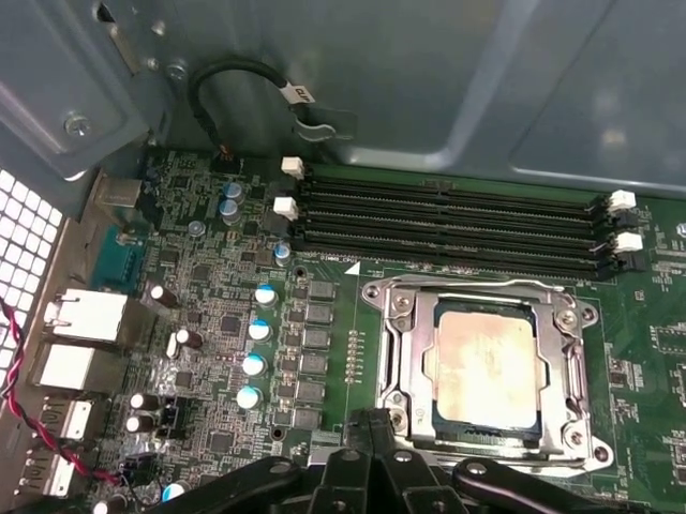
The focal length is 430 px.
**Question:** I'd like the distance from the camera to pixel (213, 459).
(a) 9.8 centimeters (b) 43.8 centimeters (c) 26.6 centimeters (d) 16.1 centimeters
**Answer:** d

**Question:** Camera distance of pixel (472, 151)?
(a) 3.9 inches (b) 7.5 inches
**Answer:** b

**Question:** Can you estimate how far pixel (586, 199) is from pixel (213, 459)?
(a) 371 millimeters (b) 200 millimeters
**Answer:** b

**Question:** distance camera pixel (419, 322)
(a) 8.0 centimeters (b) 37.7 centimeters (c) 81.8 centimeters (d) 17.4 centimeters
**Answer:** d

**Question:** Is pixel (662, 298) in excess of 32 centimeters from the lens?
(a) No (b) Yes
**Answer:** a

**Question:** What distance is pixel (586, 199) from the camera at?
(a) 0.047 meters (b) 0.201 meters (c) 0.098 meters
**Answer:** b

